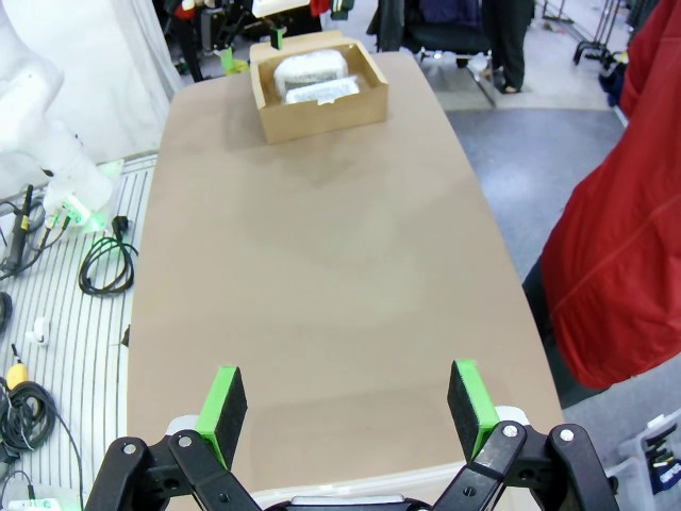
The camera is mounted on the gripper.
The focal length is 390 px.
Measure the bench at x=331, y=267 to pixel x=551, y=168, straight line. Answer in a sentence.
The 3D distance between the bench at x=331, y=267 and pixel x=551, y=168 comes to 1.82 metres.
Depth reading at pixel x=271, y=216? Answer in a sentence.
From the viewpoint of this photo, pixel x=271, y=216 is 0.62 metres away.
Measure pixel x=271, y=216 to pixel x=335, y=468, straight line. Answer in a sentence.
Pixel x=271, y=216 and pixel x=335, y=468 sit about 0.40 metres from each other.
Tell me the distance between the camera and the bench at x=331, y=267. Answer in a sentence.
Measured from the camera, the bench at x=331, y=267 is 0.57 metres away.
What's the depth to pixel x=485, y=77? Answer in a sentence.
In camera coordinates, pixel x=485, y=77 has a depth of 2.28 metres.
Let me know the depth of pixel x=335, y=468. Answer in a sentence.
Seen from the camera, pixel x=335, y=468 lies at a depth of 0.43 metres.
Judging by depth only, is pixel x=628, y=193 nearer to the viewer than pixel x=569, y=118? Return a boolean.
True
